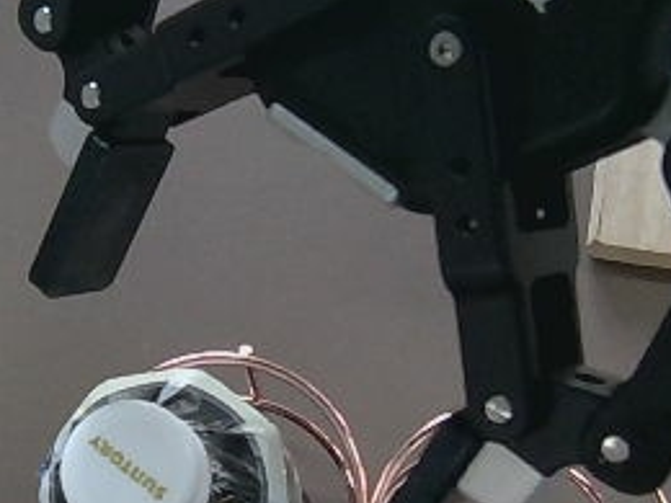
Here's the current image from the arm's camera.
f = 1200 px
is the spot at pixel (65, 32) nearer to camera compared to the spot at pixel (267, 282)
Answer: Yes
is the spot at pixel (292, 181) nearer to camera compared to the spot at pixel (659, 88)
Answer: No
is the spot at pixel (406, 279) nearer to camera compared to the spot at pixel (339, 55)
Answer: No
